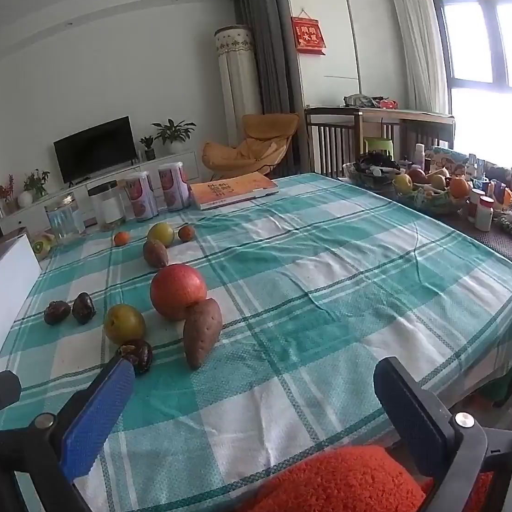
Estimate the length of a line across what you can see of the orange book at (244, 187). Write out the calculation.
Real size ≈ 21.5 cm
Endpoints: (192, 197), (274, 182)
Size in pixels = √((274 − 192)² + (197 − 182)²) = 83 px
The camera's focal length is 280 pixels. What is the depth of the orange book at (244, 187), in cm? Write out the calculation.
Distance from the camera = focal length × real size ÷ size in pixels = 280 × 21.5 ÷ 83 = 72.5 cm
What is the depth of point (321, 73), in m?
2.125
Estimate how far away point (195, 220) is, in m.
0.614
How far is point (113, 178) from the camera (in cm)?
252.1
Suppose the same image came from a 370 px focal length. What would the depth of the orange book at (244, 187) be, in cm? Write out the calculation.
Distance from the camera = focal length × real size ÷ size in pixels = 370 × 21.5 ÷ 83 = 95.8 cm
